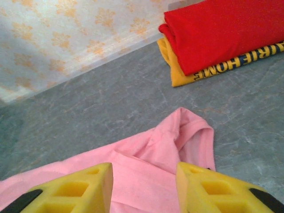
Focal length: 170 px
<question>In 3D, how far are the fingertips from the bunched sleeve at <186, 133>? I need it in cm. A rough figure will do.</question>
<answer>20 cm</answer>
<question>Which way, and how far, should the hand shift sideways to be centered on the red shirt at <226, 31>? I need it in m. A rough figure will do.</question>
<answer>right by 0.16 m</answer>
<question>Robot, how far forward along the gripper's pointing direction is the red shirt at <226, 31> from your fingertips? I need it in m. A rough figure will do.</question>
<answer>0.30 m</answer>
